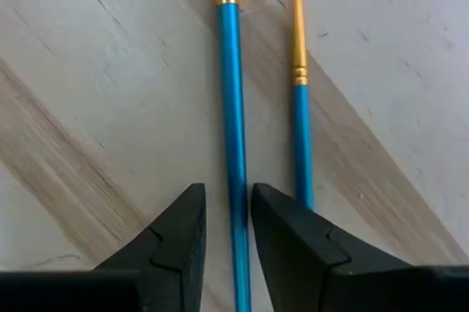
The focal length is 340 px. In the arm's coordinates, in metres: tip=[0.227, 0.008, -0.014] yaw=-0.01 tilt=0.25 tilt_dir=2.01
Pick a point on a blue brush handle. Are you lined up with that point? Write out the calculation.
Blue brush handle: at (229, 12)
Where the gripper would land: (237, 204)
Offset right in the picture ≈ -0.004 m
Offset up in the picture ≈ 0.059 m
Picture right, in the arm's axes = (cos(yaw), sin(yaw)) = (cos(-0.01), sin(-0.01)) = (1.000, -0.010)
Picture up, in the arm's axes = (-sin(yaw), cos(yaw)) = (0.010, 1.000)
Move = offset right * picture right + offset up * picture up = -0.004 * (1.000, -0.010) + 0.059 * (0.010, 1.000) = (-0.003, 0.059) m
Target = tip + move = (0.227, 0.008) + (-0.003, 0.059) = (0.224, 0.067) m
Length of the move = sqrt((-0.003)^2 + 0.059^2) = 0.059 m
Lined up (within 0.02 m)? 0.059 >= 0.02, so no
